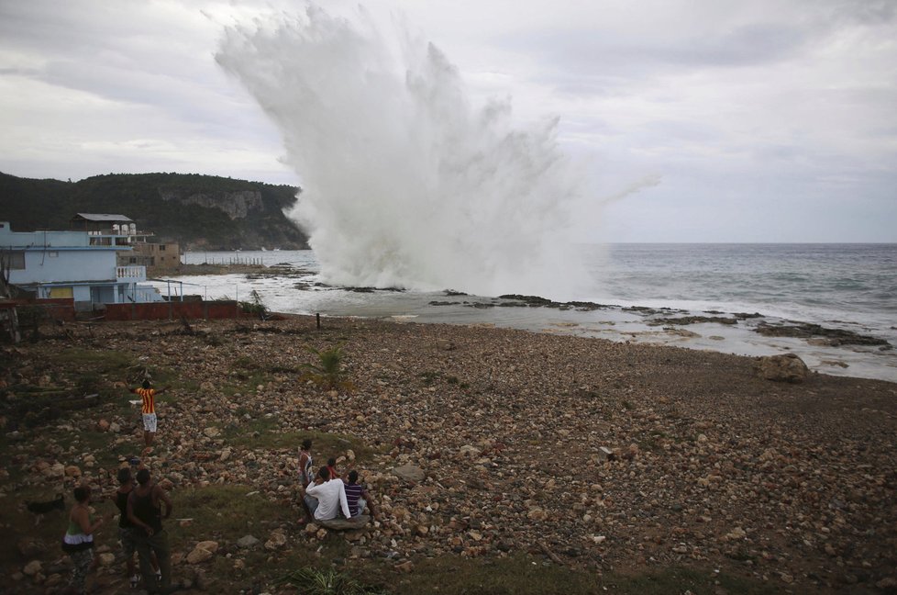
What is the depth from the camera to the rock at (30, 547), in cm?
637.1
